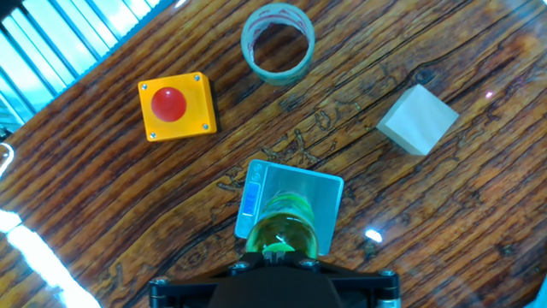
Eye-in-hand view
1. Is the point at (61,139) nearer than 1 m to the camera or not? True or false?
True.
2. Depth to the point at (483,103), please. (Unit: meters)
Approx. 0.496 m.
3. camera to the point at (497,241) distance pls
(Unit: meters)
Approx. 0.502 m.
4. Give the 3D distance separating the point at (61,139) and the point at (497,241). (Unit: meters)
Approx. 0.594 m.
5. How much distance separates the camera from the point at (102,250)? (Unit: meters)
Approx. 0.532 m.
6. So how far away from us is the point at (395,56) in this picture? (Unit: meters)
Approx. 0.500 m.
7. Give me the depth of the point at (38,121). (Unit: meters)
Approx. 0.528 m.
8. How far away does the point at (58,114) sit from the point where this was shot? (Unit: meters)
Approx. 0.527 m.
